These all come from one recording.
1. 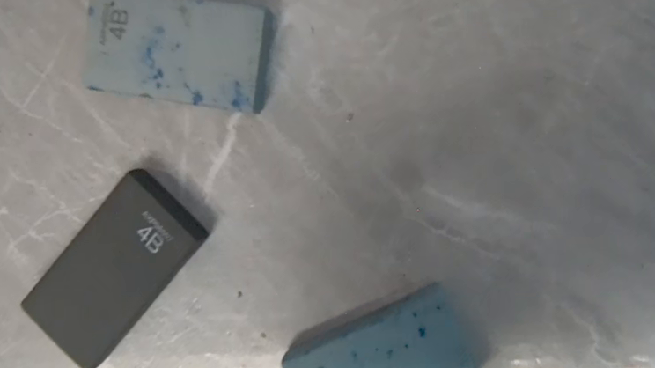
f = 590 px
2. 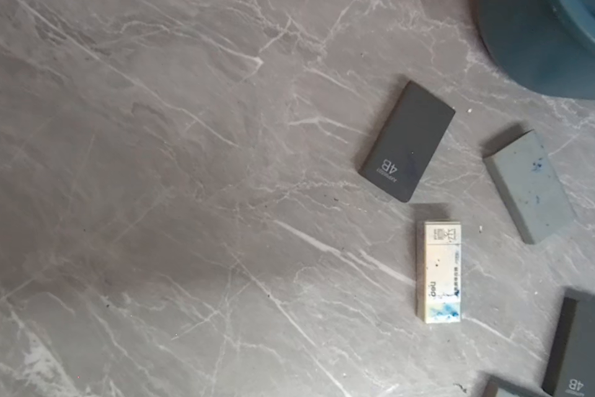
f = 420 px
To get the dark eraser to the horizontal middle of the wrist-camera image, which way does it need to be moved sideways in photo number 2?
left

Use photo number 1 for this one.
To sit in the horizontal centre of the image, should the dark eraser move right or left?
right

